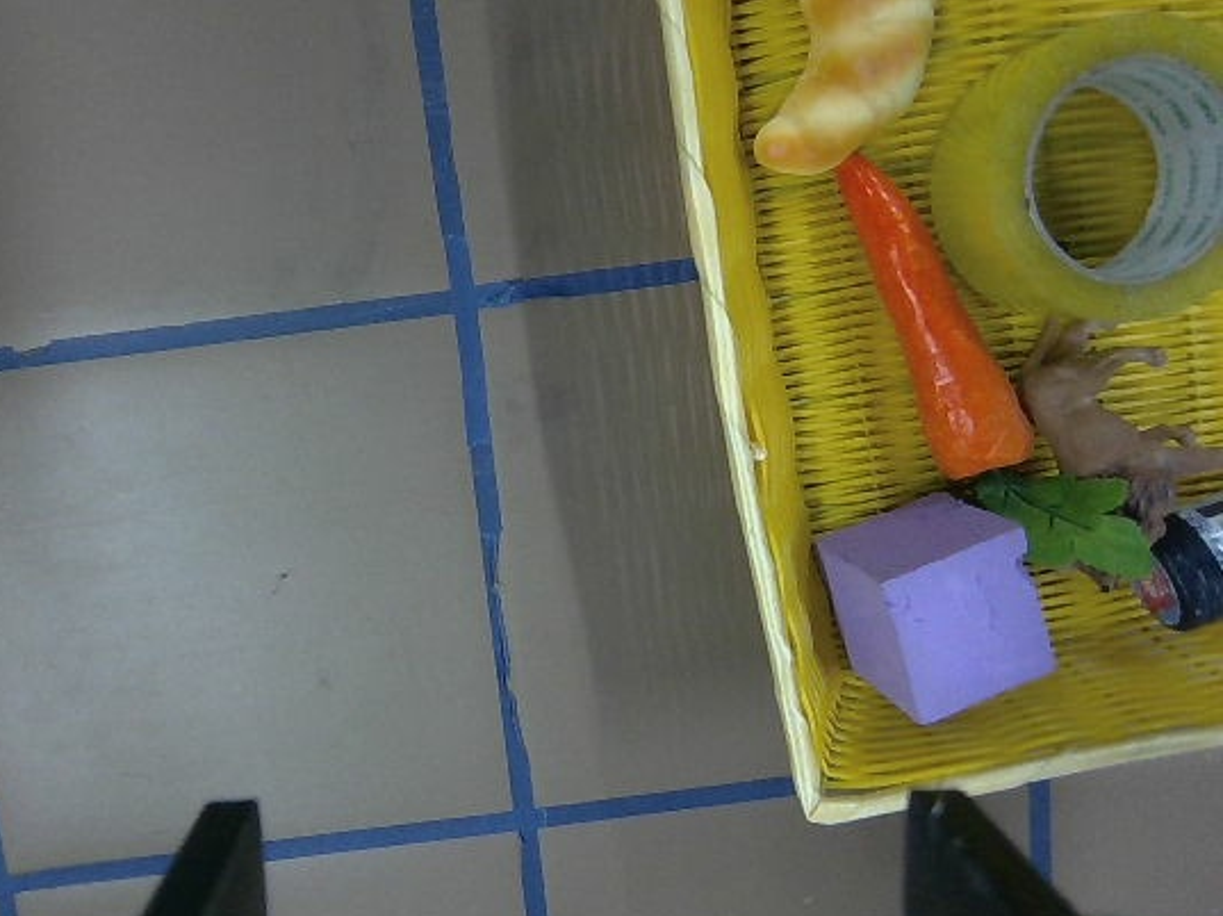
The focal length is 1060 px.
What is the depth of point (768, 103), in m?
0.421
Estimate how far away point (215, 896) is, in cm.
12.2
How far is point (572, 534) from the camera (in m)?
0.458
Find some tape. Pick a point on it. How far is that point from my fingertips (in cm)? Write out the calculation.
Where the fingertips would meet: pixel (577, 820), depth ~ 16.0 cm
Tape: pixel (1155, 60), depth ~ 37.5 cm
Ahead = object depth - fingertip depth = 37.5 - 16.0 = 21.5 cm
Right of the fingertips ~ 22.3 cm
Down from the fingertips ~ -19.3 cm
Straight-line distance = sqrt(ahead**2 + right**2 + down**2) = sqrt(21.5**2 + 22.3**2 + (-19.3)**2) = 36.5 cm
